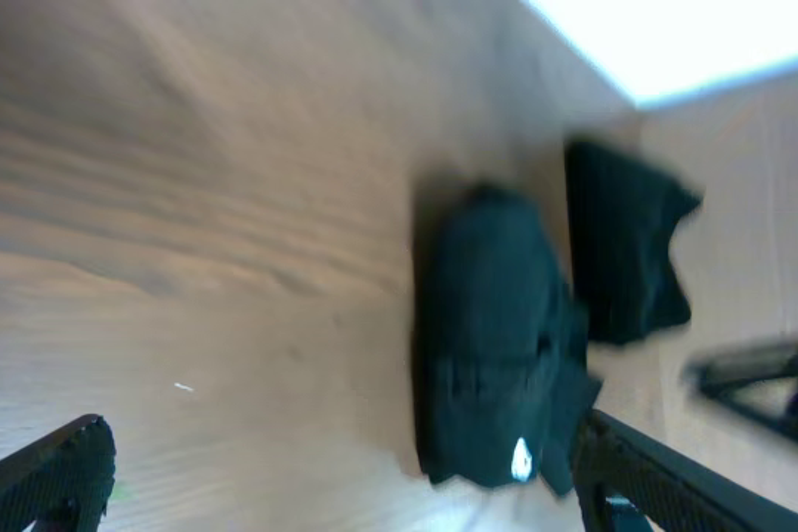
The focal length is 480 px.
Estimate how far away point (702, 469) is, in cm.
6.8
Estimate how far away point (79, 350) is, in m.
0.204
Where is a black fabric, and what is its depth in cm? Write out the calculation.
Pixel: (628, 200)
Endpoints: (633, 158), (633, 340)
Span in the image = 340 - 158 = 182 px
Physical span: about 22.7 cm
Distance = focal length * physical span / span in the image = 480 * 22.7 / 182 = 59.9 cm
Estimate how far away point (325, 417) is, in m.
0.298
